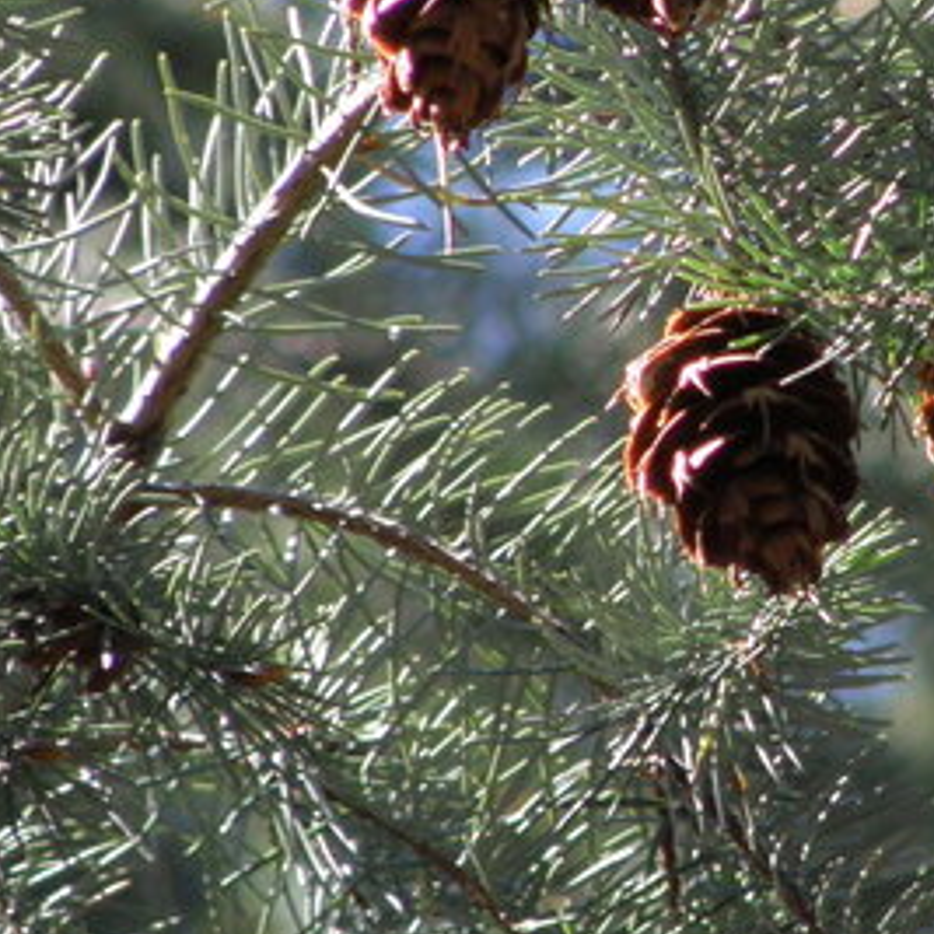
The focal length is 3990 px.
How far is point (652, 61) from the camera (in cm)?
78.5
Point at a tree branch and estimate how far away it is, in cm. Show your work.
Location: (379, 536)
Edge pixels: (148, 484), (585, 631)
Span in pixels = √((585 − 148)² + (631 − 484)²) = 461 px
Real span ≈ 9.7 cm
Depth = focal length × real span / span in pixels = 3990 × 9.7 / 461 = 84.0 cm
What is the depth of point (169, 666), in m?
0.79
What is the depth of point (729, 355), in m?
0.78
